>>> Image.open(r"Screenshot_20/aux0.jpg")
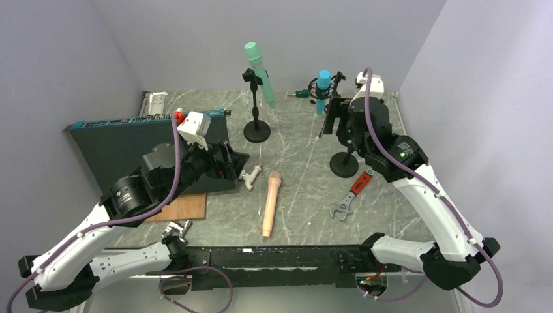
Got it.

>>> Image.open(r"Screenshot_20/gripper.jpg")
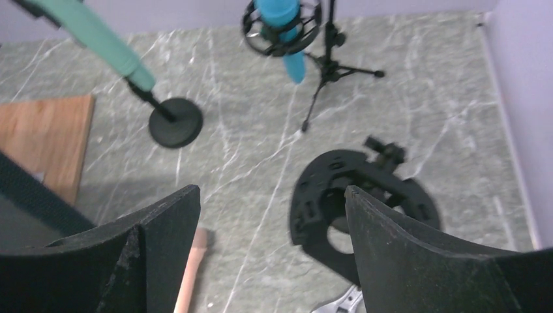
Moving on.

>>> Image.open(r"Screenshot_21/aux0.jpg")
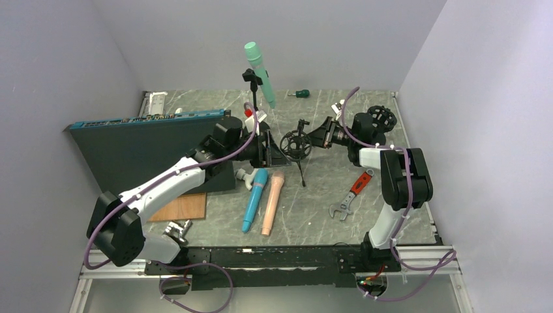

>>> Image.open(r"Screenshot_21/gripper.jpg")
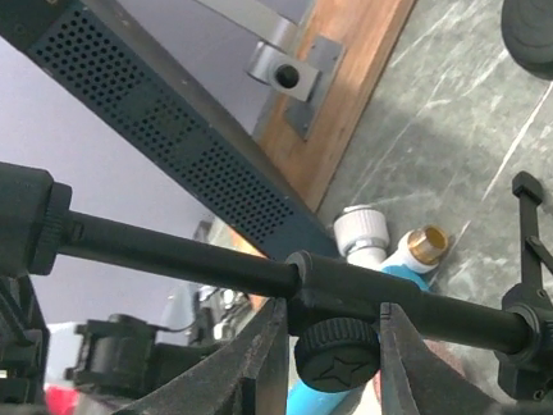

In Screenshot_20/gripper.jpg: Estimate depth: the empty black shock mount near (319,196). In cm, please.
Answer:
18.7 cm
